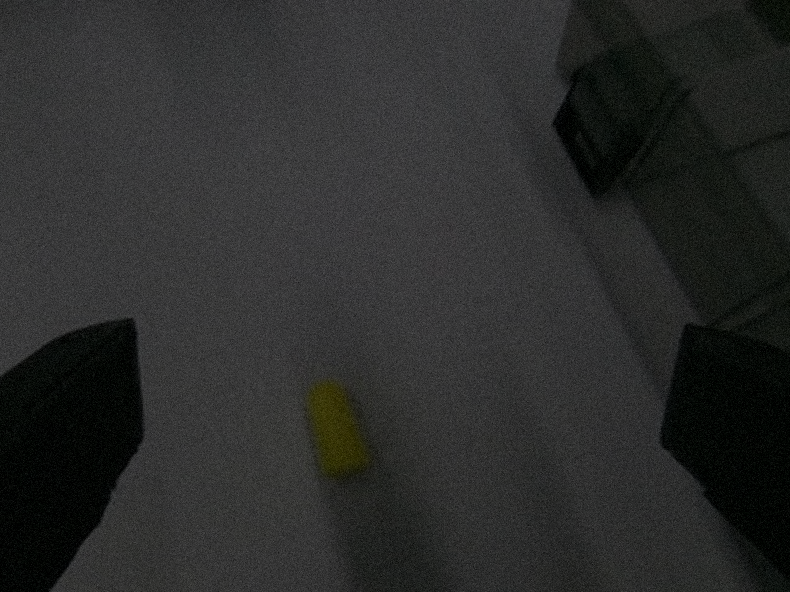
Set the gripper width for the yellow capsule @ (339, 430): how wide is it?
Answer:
0.011 m.
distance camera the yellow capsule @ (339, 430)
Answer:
0.135 m.
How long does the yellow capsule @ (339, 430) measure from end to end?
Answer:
0.025 m.
